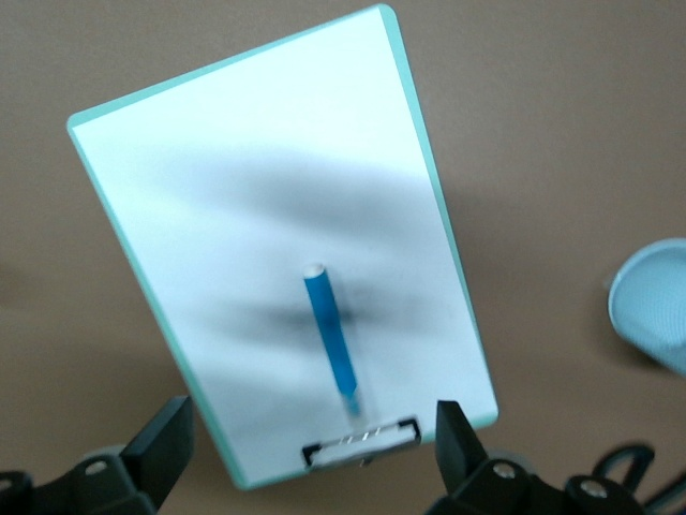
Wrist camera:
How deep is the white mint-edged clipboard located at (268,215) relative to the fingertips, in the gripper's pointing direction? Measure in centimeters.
Around 13.1 centimetres
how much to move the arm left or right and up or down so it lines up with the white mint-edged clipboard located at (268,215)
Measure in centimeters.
Left 4.1 centimetres and up 7.6 centimetres
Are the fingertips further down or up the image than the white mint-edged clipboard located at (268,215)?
Down
